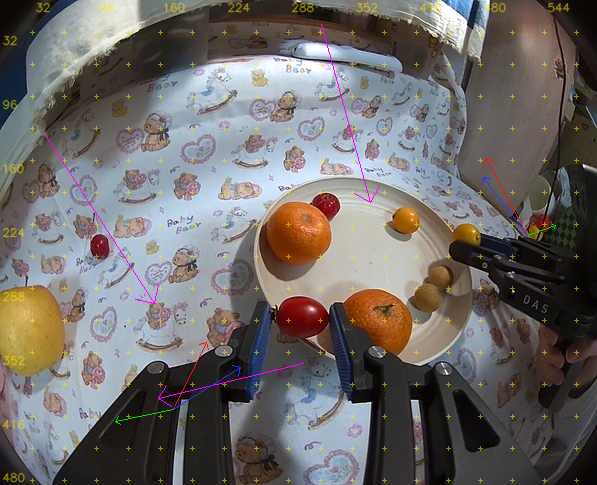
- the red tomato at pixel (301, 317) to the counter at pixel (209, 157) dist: 184 mm
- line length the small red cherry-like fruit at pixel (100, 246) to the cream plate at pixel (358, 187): 283 mm
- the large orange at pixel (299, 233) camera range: 161 mm
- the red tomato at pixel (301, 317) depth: 114 mm
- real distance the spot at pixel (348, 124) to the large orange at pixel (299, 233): 193 mm
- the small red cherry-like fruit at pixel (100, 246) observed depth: 168 mm
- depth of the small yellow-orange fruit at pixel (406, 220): 205 mm
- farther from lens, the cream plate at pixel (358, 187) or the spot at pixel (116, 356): the cream plate at pixel (358, 187)
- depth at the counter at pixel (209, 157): 208 mm
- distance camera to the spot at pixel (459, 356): 141 mm
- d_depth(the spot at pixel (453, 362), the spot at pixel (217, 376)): 75 mm
